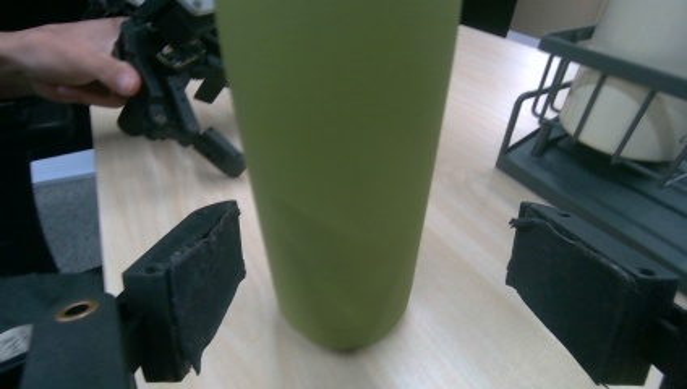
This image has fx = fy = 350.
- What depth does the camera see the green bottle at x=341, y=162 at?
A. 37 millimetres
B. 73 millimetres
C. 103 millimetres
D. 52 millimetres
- C
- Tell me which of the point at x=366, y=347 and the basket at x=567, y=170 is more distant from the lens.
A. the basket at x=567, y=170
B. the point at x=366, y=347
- A
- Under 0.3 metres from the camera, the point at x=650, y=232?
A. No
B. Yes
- B
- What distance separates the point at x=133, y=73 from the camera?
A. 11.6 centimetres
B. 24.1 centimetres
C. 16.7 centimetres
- B
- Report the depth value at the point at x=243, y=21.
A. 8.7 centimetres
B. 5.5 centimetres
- A
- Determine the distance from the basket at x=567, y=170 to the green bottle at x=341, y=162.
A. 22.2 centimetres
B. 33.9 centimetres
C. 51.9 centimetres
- A
